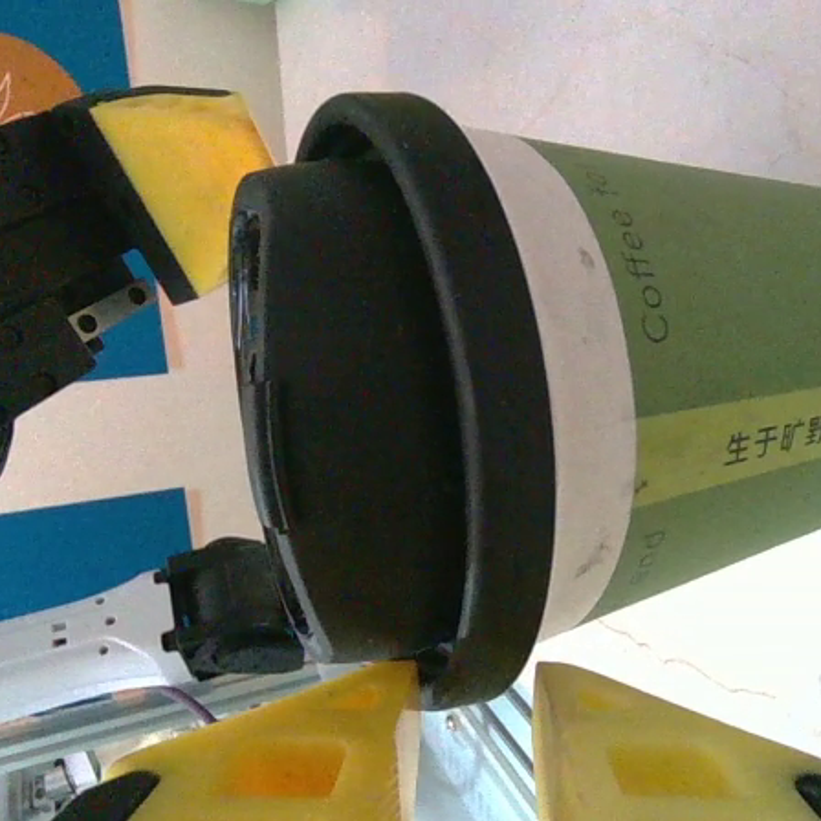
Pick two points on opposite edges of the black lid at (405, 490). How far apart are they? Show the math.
Physical size ≈ 7.5 cm
Endpoints: (356, 96), (433, 707)
Size in pixels = √((433 − 356)² + (707 − 96)²) = 616 px
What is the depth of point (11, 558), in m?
0.697
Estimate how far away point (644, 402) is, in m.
0.085
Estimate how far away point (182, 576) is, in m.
0.469
